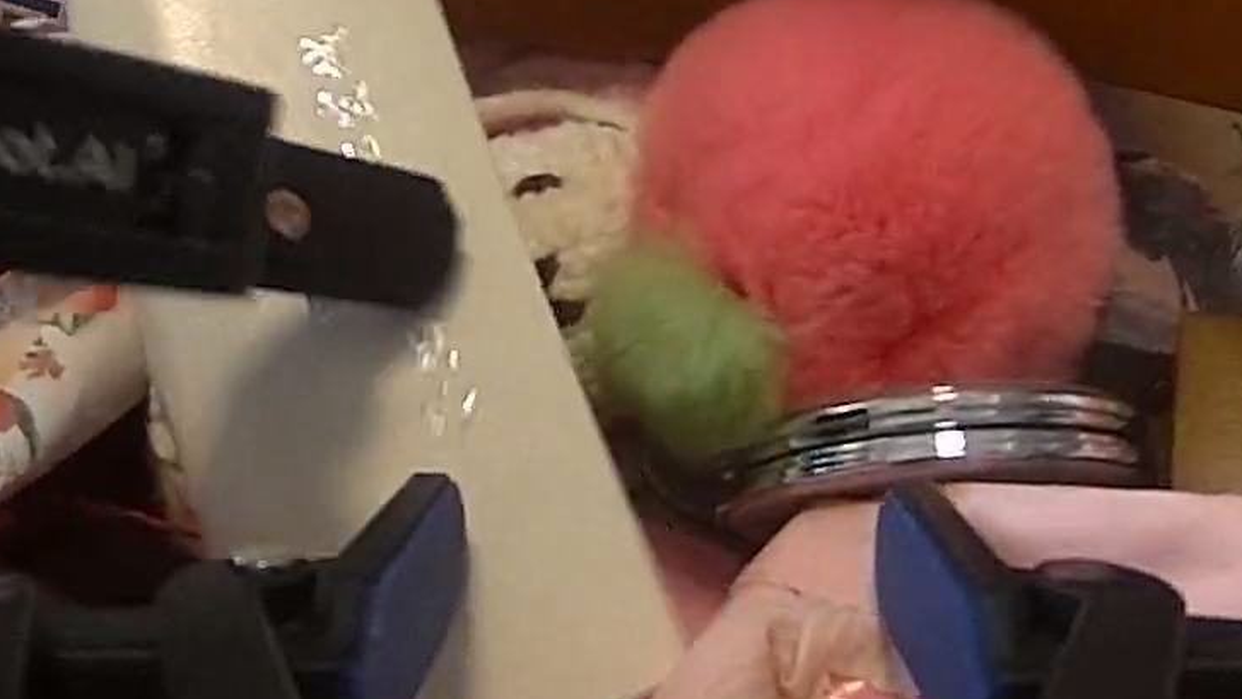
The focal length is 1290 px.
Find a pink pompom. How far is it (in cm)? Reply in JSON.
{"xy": [878, 154], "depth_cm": 18.6}
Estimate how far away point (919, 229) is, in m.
0.184
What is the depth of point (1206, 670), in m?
0.083
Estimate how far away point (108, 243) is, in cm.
10.7
